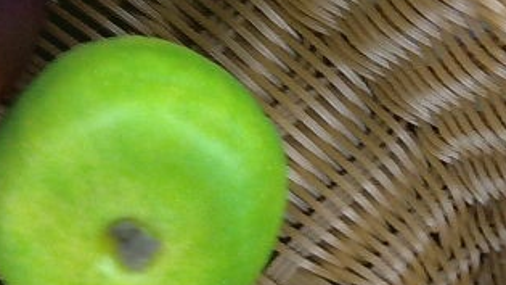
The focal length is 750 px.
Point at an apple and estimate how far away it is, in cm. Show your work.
Location: (132, 198)
Opposite edges: (3, 123), (263, 264)
Span in the image = √((263 - 3)² + (264 - 123)²) = 296 px
Actual span ≈ 7.4 cm
Distance = focal length · actual span / span in the image = 750 · 7.4 / 296 = 18.8 cm
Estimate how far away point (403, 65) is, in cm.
23.9
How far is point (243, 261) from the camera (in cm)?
18.9
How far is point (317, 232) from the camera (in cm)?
25.7
